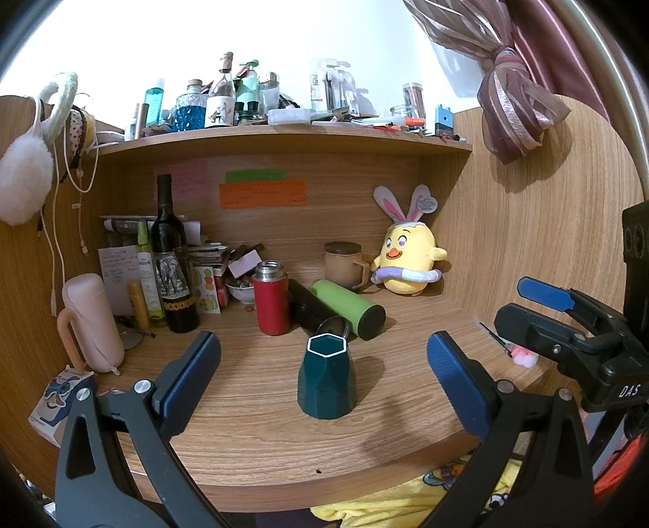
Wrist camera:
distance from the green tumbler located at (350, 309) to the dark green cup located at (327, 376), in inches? 7.6 inches
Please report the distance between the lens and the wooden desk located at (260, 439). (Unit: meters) 0.221 meters
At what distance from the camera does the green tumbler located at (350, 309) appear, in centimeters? 42.9 centimeters
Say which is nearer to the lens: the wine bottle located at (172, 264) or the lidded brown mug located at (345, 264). the wine bottle
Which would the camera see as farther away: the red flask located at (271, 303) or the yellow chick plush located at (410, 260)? the yellow chick plush
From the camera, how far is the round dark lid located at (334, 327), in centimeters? 40.1 centimeters
